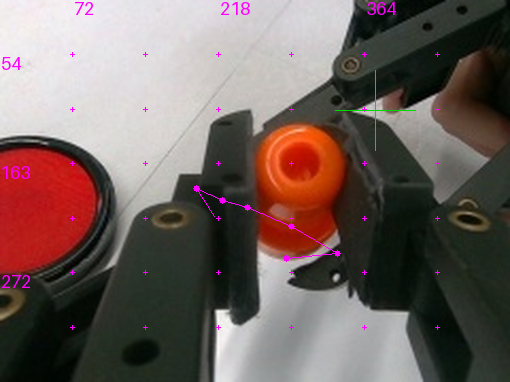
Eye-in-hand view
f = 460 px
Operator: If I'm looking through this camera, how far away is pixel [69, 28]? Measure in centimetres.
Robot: Around 24.9 centimeters
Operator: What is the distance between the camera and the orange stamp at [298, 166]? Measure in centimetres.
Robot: Around 10.4 centimeters
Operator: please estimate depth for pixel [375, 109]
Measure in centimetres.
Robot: Around 25.6 centimeters
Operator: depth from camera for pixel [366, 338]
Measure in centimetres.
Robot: Around 18.1 centimeters
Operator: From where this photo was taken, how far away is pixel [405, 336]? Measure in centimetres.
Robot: Around 18.4 centimeters
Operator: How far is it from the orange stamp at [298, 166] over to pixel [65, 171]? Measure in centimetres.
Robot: Around 11.9 centimeters
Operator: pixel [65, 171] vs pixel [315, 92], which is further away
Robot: Pixel [65, 171]
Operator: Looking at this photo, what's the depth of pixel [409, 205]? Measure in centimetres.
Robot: Around 8.1 centimeters
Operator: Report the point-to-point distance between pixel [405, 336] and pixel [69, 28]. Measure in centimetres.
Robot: Around 22.6 centimeters
